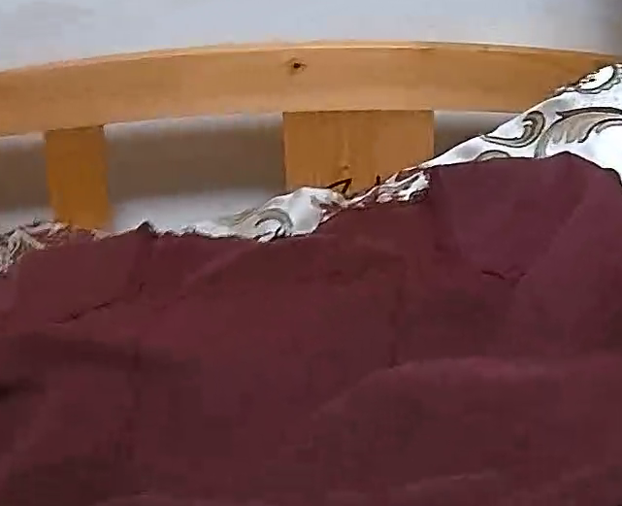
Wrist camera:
1. Point (408, 247) or point (615, 32), which one's closer?
1. point (408, 247)
2. point (615, 32)
1
2. Tell which is farther away: point (549, 34) or point (447, 466).
1. point (549, 34)
2. point (447, 466)
1
3. What's the z-distance of point (91, 58) from the camera?
1. 15.2 inches
2. 21.3 inches
2
4. what depth is point (548, 215) at
1. 32.3 inches
2. 14.9 inches
3. 69.9 inches
2
5. How much distance separates the camera from point (390, 183)?
1. 12.9 inches
2. 31.2 inches
3. 20.0 inches
4. 48.7 inches
3
